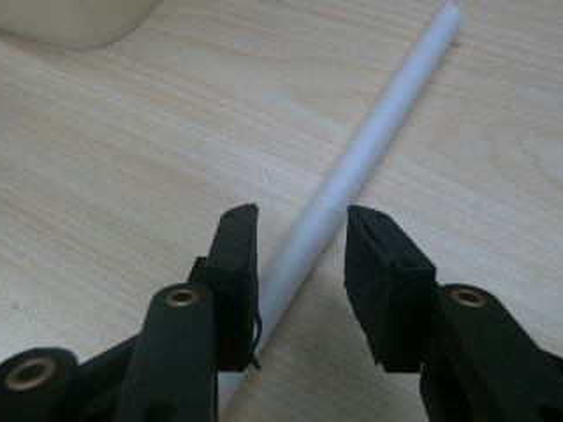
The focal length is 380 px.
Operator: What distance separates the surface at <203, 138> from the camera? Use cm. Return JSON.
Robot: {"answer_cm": 14.7}
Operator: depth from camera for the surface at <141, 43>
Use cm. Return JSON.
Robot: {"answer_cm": 17.2}
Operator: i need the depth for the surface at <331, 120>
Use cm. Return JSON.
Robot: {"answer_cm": 15.0}
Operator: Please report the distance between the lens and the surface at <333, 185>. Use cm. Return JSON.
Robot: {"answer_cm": 12.8}
